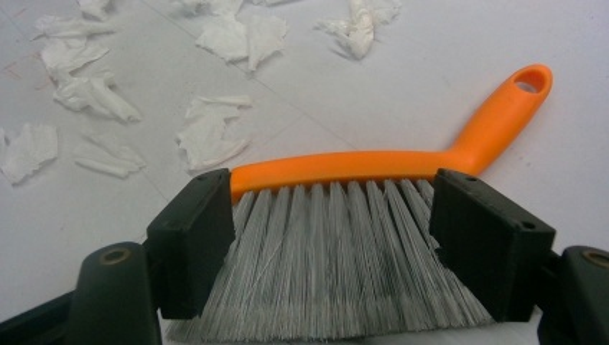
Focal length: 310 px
pixel (457, 122) z-depth - 183 mm
pixel (119, 95) distance from viewpoint - 201 mm
distance pixel (277, 230) to pixel (336, 286) - 29 mm
pixel (119, 95) to pixel (457, 122) straight line - 211 mm
pixel (219, 117) depth estimate - 186 mm
pixel (277, 230) distance from viewpoint - 114 mm
pixel (285, 120) rearward offset from pixel (336, 286) - 88 mm
depth reading for pixel (240, 270) - 100 mm
